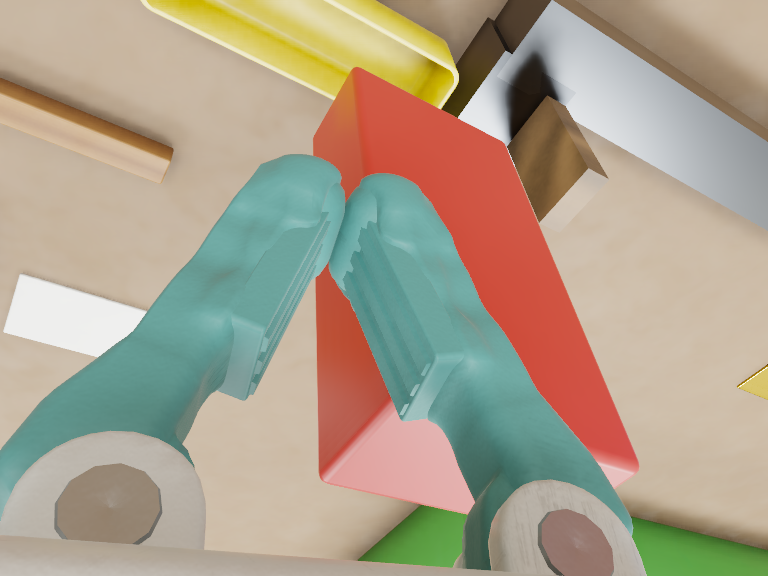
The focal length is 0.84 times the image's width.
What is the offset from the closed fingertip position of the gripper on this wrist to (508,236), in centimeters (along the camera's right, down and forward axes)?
(5.3, -0.4, 10.8)

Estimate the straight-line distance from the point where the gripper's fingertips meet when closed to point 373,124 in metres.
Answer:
0.121

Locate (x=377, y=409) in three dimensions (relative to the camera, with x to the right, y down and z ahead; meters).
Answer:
(-0.001, 0.028, 0.149)

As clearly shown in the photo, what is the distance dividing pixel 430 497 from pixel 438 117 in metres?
0.162

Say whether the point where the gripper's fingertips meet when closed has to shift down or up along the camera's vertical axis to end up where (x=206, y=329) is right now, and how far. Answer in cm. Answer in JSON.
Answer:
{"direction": "down", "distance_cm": 2.0}

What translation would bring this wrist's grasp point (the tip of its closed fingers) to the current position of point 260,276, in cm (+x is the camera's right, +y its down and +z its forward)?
(-0.8, 1.3, -3.1)

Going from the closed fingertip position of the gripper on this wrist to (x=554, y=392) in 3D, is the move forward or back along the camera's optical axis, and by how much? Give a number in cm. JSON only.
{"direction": "forward", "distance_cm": 5.6}

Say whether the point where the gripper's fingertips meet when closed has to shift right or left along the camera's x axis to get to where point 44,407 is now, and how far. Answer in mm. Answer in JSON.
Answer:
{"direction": "left", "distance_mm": 27}

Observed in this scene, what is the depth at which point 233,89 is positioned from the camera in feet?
1.401

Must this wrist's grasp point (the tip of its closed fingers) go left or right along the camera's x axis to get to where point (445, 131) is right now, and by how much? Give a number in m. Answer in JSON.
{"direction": "right", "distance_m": 0.034}

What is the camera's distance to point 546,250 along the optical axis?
239 mm

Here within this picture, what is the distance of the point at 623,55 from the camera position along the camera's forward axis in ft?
1.251

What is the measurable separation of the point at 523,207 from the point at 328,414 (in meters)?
0.126

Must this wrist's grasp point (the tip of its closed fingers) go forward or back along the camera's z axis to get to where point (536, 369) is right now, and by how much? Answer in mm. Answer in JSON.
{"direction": "forward", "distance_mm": 59}

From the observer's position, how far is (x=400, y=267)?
10.2 cm

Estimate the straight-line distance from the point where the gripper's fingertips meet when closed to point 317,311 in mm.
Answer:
88

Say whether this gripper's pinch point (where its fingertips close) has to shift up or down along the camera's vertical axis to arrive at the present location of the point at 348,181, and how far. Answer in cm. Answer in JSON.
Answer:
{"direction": "up", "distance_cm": 2.2}

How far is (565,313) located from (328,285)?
0.078 m

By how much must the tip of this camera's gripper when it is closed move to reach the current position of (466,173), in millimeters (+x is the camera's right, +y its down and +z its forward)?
(40, -29, 126)

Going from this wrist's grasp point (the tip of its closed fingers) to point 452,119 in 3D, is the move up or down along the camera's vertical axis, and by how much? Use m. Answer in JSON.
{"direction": "up", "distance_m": 0.058}
